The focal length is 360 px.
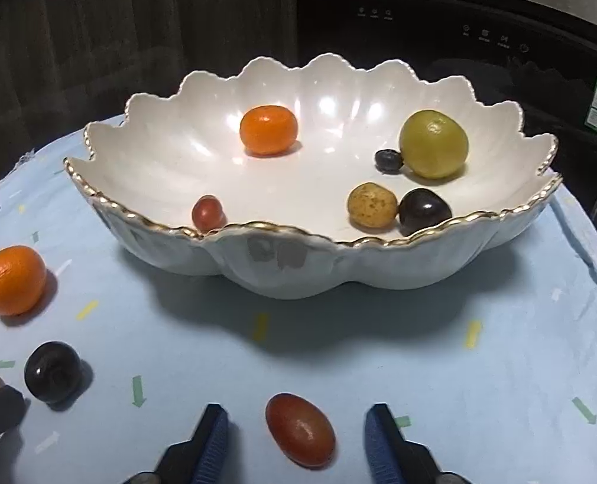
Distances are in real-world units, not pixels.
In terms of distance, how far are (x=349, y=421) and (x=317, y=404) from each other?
1.4 cm

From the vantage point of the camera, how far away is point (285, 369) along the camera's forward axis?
0.140 meters

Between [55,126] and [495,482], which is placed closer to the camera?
[495,482]

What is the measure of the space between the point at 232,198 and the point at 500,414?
19.4cm

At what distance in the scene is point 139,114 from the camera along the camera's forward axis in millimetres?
249

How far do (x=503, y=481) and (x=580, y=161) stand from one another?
1.311 feet

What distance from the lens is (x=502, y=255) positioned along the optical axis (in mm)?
188

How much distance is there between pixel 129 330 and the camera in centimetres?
15.8

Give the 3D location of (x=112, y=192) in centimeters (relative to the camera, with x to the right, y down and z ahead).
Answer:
(-9.9, -3.1, 17.8)

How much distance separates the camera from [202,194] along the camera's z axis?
0.239 metres

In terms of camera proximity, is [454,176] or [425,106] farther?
[425,106]

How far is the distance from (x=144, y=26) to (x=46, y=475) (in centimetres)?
64.3

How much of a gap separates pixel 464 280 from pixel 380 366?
0.231ft

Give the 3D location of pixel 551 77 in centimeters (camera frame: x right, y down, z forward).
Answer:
(28.9, -21.3, 32.1)

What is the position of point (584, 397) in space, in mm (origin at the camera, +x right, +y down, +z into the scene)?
(129, 60, 114)

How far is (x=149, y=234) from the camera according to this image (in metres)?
0.118

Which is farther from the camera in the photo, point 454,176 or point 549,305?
point 454,176

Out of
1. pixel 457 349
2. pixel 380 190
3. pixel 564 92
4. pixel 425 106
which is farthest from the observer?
pixel 564 92

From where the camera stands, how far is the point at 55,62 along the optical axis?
1.456 feet

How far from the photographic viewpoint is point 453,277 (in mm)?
175

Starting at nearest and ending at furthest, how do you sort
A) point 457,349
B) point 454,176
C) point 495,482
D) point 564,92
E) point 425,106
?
1. point 495,482
2. point 457,349
3. point 454,176
4. point 425,106
5. point 564,92

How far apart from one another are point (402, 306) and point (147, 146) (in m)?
0.205

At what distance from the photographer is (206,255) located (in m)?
0.123
